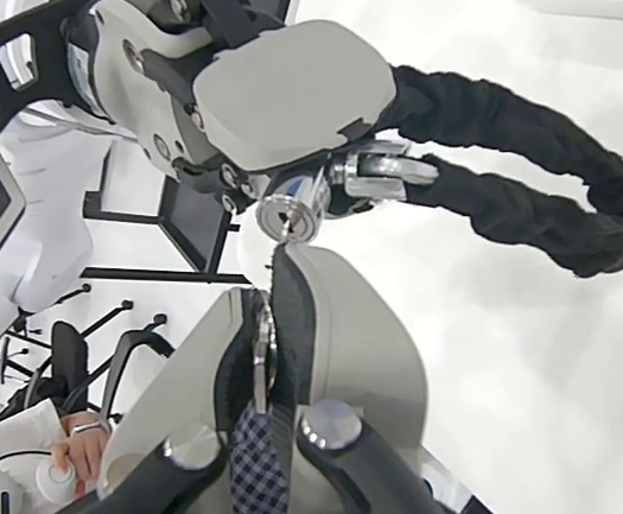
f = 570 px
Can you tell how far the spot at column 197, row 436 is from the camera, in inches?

Roughly 3.3 inches

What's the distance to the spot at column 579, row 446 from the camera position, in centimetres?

Roughly 41.2 centimetres

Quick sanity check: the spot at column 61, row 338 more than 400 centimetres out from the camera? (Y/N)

N

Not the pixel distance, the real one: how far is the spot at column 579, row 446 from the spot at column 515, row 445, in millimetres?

Roughly 54 millimetres

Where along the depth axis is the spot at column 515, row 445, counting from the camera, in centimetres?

Roughly 45.3 centimetres

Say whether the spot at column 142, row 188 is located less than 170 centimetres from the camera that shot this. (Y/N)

N

